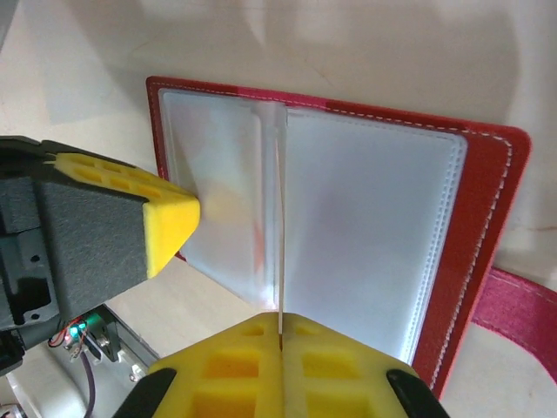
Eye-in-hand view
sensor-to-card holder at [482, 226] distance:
9.3 cm
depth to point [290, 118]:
12.2 cm
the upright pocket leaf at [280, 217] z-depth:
13.8 cm
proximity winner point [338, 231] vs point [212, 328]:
point [338, 231]
